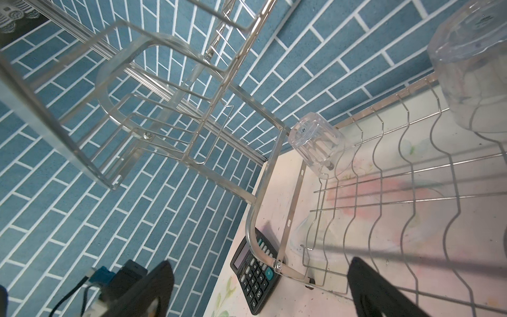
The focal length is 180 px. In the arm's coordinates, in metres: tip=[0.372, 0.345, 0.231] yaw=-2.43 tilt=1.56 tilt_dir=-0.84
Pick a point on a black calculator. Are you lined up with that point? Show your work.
Black calculator: at (257, 278)
Going straight down, the gripper lands: below the picture
Offset right in the picture ≈ -0.232 m
Offset up in the picture ≈ 0.180 m
Picture right, in the arm's axes = (cos(yaw), sin(yaw)) = (cos(-2.43), sin(-2.43)) = (-0.757, -0.653)
Picture up, in the arm's axes = (-sin(yaw), cos(yaw)) = (0.653, -0.757)
Move = offset right * picture right + offset up * picture up = -0.232 * (-0.757, -0.653) + 0.180 * (0.653, -0.757) = (0.293, 0.015) m
Goal = tip + move = (0.372, 0.345) + (0.293, 0.015) = (0.665, 0.360) m
Length of the move = sqrt(0.293^2 + 0.015^2) = 0.293 m
Lined up (within 0.02 m)? 0.293 >= 0.02, so no
